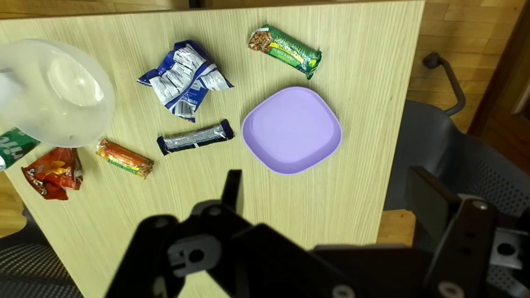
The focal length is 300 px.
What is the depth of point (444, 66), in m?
1.18
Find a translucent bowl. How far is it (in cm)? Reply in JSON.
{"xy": [58, 99], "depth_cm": 61.2}
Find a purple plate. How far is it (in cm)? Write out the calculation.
Location: (291, 130)
Edge pixels: (257, 157), (327, 105)
Span in pixels = sqrt((327 - 257)**2 + (157 - 105)**2) = 87 px
Physical span ~ 18.4 cm
Distance from the camera = focal length * physical span / span in pixels = 300 * 18.4 / 87 = 63.4 cm
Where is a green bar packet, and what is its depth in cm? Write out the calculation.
Location: (269, 42)
Edge pixels: (253, 32), (317, 66)
Span in pixels = sqrt((317 - 253)**2 + (66 - 32)**2) = 72 px
Physical span ~ 12.7 cm
Distance from the camera = focal length * physical span / span in pixels = 300 * 12.7 / 72 = 52.9 cm
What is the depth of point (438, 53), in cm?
126.3
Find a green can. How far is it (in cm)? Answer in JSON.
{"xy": [17, 143], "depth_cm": 60.5}
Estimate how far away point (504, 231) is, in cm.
10.5
